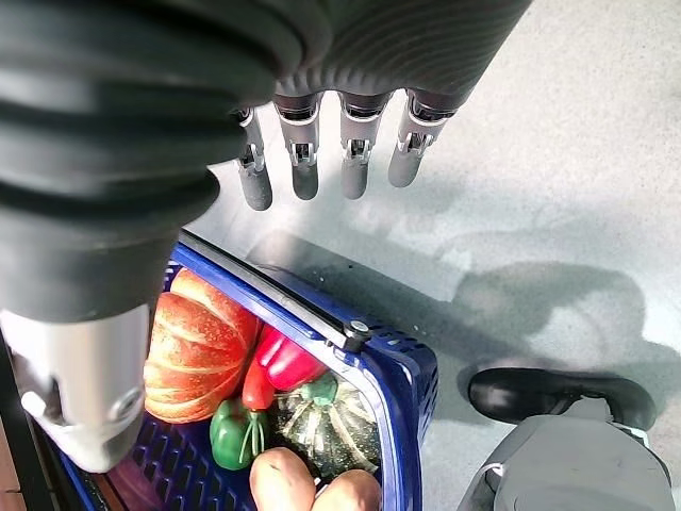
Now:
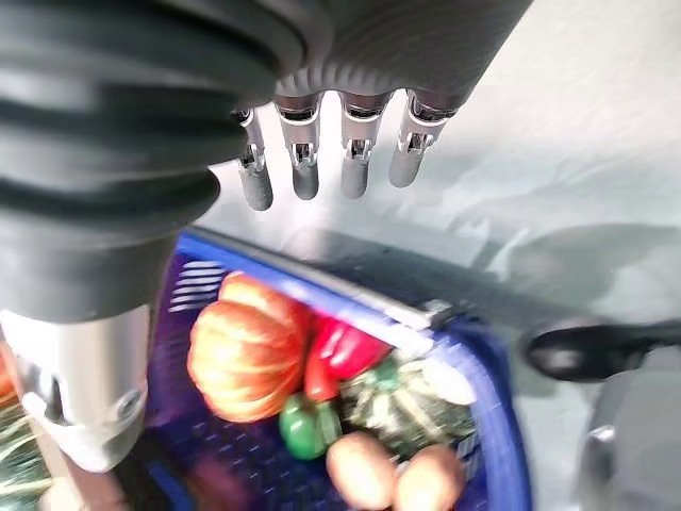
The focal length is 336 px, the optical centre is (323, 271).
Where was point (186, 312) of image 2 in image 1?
hidden
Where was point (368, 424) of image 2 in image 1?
[299, 439]
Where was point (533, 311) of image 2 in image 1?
[480, 346]
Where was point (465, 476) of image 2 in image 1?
[379, 504]
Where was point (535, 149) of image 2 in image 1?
[503, 189]
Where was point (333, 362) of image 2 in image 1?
[272, 371]
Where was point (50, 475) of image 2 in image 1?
out of view
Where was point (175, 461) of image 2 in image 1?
hidden
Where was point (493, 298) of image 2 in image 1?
[444, 328]
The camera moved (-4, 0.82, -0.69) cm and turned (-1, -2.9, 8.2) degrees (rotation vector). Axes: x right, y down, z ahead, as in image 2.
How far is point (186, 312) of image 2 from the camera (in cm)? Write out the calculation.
Same point in image 1: hidden, so can't triangulate
Depth by eye ≈ 52.4 cm
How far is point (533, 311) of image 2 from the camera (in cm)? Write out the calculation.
Same point in image 1: (480, 346)
Lens distortion: small
With the camera's turn undone = (480, 346) rotated by (1, 2.9, -8.2) degrees = (510, 317)
Parallax in x = 510 - 533 = -23 px
Pixels from centre = 510 - 323 = 187 px
Depth = (focal length · move right - pixels from centre · move ahead) / parallax = (336 · (-4) - 187 · (-0.69)) / (-23) = (-1344 - (-129.03)) / (-23) = -1214.97 / (-23) = 52.8 cm
